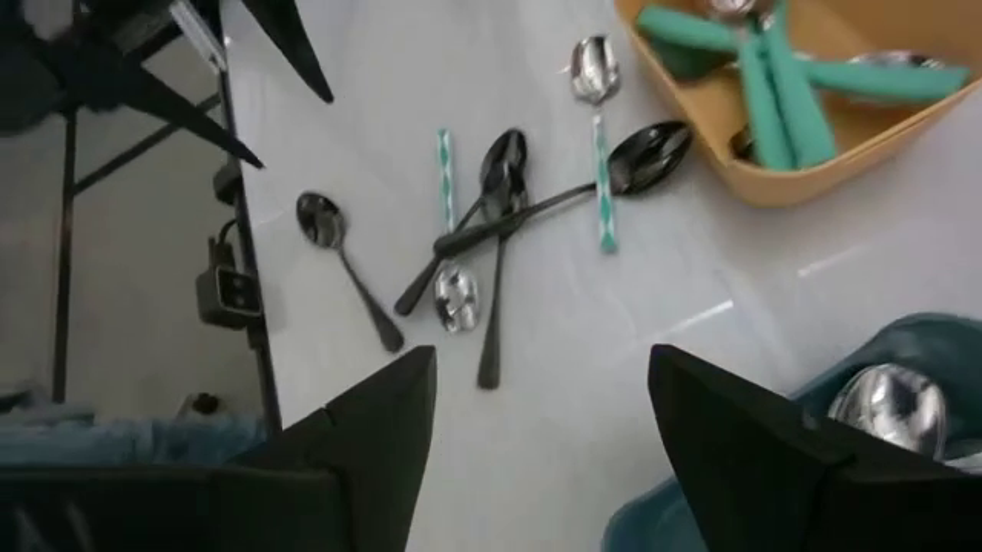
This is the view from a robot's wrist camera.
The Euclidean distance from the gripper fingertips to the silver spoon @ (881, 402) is 22.6 cm.
